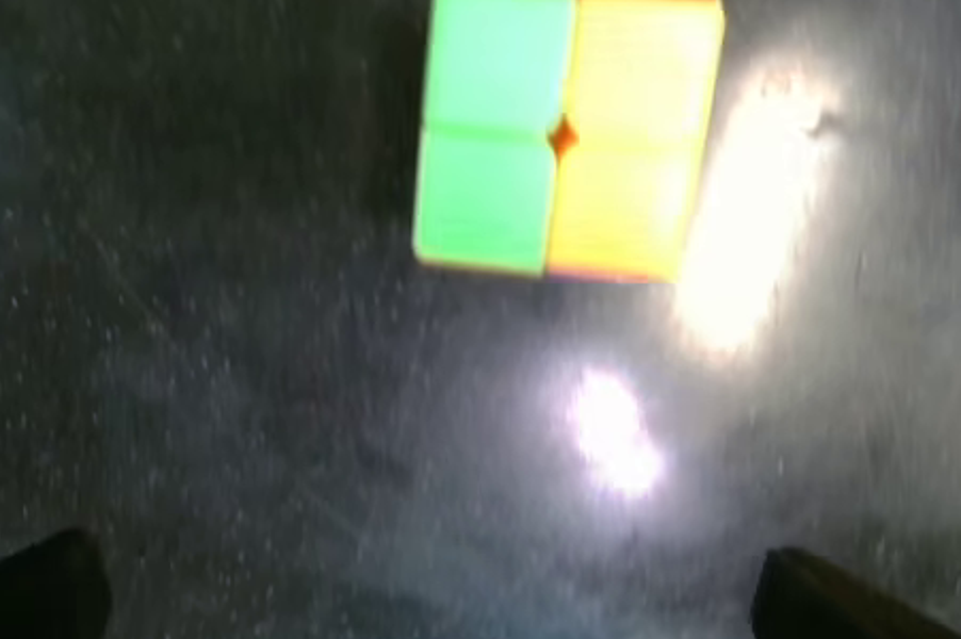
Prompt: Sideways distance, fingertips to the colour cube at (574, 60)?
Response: right: 0.023 m

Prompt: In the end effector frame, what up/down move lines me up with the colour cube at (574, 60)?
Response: up: 0.057 m

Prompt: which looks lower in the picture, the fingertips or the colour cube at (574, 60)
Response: the fingertips

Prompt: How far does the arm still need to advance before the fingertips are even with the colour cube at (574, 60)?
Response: approx. 0.063 m

